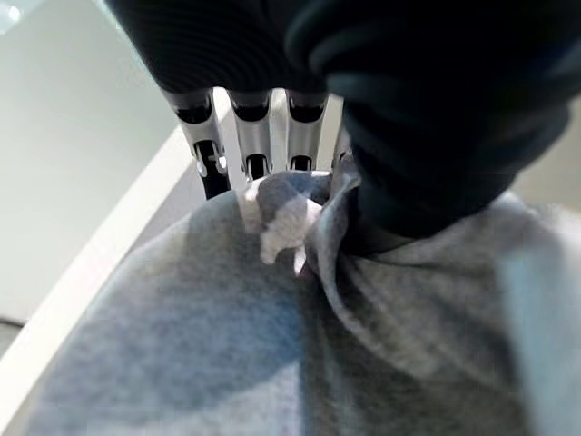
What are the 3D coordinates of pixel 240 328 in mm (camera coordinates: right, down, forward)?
(-13, 22, 66)

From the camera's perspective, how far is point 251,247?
79mm

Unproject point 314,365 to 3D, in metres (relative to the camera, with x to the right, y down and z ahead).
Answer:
(0.004, 0.030, 0.066)

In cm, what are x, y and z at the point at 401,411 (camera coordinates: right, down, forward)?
(2.2, 3.8, 6.1)

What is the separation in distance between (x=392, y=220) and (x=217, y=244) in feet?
0.160

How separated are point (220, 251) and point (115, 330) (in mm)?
35

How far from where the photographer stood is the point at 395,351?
0.233 ft

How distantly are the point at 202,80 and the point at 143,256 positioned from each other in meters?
0.056

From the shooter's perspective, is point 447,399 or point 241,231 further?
point 241,231

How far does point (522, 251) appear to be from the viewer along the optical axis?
0.064 m

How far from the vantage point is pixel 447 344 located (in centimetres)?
6.6

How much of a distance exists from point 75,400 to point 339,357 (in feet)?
0.181

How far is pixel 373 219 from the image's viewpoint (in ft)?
0.224

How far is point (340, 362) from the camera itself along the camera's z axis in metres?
0.073

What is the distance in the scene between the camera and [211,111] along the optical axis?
0.397ft

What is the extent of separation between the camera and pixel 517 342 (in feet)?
0.202

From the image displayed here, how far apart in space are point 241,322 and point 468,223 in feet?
0.198

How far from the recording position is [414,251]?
2.93 inches

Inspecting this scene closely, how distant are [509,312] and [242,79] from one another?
0.294ft
